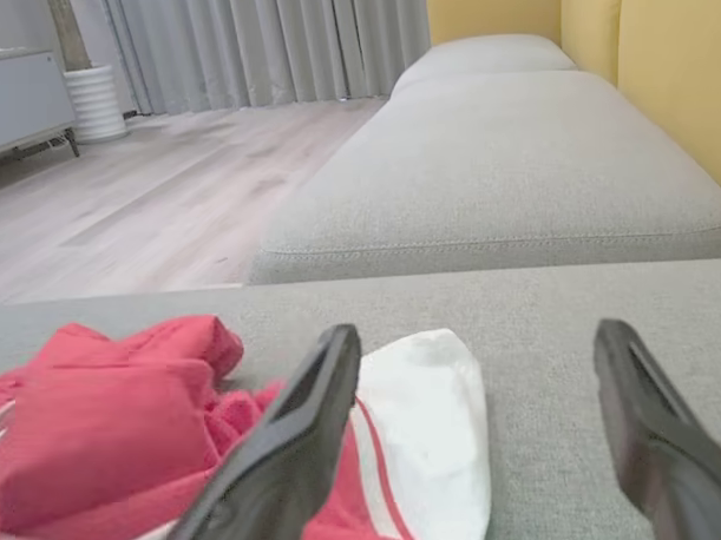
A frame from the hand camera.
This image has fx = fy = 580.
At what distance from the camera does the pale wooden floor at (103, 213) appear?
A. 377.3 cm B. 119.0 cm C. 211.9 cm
C.
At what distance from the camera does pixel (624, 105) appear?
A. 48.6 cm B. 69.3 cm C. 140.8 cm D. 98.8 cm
D.
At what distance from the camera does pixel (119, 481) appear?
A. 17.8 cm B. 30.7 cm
A.
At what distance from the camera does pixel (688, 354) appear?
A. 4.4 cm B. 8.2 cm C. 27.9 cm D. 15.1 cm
C.
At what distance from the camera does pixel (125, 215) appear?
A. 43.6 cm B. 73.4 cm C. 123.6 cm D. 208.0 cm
D.
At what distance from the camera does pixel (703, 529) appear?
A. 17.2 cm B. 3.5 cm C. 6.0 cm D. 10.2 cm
C.
